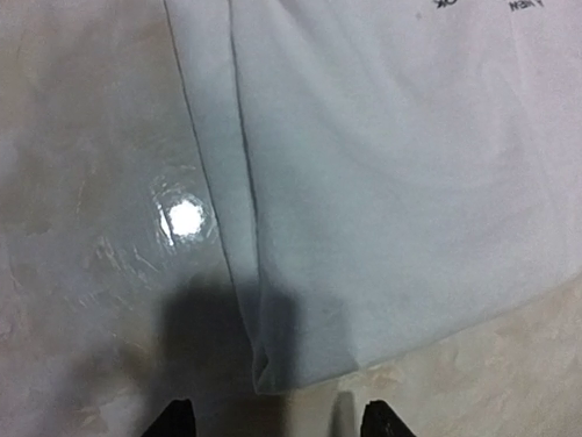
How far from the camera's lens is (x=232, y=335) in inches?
4.38

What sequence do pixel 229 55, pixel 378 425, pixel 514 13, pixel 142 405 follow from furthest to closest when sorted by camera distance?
pixel 514 13
pixel 229 55
pixel 142 405
pixel 378 425

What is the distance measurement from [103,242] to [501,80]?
0.492 feet

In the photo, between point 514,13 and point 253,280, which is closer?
point 253,280

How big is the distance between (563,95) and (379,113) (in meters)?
0.095

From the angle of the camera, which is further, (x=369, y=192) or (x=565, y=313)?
(x=565, y=313)

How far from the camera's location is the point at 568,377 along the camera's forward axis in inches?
5.40

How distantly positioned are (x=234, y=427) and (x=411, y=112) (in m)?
0.113

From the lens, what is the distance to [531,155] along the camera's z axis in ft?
0.411

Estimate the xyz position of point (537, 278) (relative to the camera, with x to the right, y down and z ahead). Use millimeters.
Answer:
(79, 19, 109)

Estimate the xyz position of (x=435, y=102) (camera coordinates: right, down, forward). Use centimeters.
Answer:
(4.9, -3.9, 12.3)

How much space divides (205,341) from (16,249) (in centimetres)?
6.5

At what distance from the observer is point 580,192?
4.83 inches

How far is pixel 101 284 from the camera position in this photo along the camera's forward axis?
0.345 ft

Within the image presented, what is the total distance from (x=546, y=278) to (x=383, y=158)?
0.222 feet

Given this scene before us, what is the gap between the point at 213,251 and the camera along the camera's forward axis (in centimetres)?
11.4

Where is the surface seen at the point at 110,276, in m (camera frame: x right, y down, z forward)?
(-0.052, 0.017, 0.106)

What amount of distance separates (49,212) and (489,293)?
0.438 feet

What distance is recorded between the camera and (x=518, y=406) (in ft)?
0.423

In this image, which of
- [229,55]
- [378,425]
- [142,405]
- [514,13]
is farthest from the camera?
[514,13]

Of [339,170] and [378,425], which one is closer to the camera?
[378,425]

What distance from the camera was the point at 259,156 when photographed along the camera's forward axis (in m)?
0.119

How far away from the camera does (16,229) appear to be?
10.1 cm
